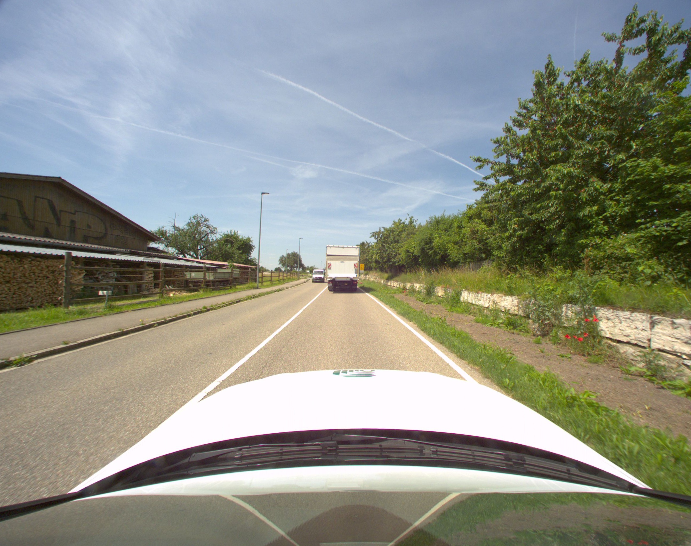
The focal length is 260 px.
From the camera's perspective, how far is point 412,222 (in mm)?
33249

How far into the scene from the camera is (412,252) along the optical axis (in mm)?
22891

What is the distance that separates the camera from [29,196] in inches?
570

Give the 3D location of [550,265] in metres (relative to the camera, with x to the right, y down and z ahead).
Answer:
(6.64, -0.20, 8.59)

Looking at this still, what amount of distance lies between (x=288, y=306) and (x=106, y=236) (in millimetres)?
17385

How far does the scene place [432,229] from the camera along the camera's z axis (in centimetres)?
1916

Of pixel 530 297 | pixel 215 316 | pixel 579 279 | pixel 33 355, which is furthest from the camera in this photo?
pixel 215 316

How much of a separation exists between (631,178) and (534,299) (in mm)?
3502

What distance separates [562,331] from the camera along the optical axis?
5830 millimetres

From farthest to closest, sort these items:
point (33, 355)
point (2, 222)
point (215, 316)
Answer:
point (2, 222) → point (215, 316) → point (33, 355)

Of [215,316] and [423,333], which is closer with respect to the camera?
[423,333]

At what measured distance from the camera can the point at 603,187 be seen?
7175 mm

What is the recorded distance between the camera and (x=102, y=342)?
566 centimetres

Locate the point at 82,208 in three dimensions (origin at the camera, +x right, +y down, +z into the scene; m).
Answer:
(-17.99, -4.15, 17.34)

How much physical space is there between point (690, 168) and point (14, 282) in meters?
19.4

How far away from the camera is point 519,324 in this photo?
23.4ft

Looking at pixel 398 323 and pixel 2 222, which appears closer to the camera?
pixel 398 323

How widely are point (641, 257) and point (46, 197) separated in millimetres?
26758

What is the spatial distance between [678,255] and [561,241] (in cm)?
231

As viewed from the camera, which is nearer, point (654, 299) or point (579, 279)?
point (654, 299)

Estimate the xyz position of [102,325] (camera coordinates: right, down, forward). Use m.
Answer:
(-6.43, 1.39, 6.70)

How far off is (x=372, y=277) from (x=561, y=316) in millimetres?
37396

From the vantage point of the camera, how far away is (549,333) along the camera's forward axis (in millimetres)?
6062
